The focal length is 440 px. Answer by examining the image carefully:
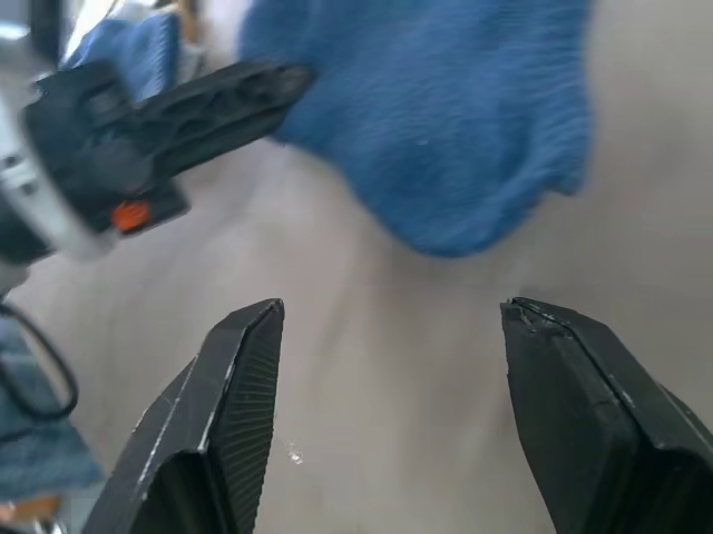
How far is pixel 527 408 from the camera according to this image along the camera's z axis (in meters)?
0.080

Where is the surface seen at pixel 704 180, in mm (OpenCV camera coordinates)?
(74, -18, 90)

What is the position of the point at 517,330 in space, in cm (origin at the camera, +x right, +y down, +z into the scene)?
(3.3, 1.3, 8.8)

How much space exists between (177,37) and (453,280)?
23.6 centimetres

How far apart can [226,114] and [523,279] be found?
0.118m

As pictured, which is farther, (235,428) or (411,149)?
(411,149)

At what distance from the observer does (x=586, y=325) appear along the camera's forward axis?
7.5cm

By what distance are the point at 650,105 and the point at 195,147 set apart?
0.138 metres

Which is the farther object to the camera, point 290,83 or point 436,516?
point 290,83

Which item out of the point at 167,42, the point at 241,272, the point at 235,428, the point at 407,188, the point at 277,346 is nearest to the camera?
the point at 235,428

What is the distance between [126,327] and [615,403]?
247 millimetres

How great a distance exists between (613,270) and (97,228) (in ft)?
0.534

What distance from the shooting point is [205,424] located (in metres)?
0.059

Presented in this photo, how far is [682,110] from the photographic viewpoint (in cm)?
9.5

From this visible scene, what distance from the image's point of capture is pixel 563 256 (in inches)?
3.87

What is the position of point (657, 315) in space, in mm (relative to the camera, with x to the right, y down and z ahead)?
(62, 10, 87)

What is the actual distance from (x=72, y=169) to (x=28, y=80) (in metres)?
0.035

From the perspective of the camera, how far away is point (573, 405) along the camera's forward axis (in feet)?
0.215

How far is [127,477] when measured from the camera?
0.055 m

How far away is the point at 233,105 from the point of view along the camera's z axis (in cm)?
15.8

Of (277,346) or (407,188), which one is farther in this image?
(407,188)

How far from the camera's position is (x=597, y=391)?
0.063 m

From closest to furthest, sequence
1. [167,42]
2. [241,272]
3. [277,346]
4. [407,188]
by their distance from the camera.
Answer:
[277,346], [407,188], [241,272], [167,42]
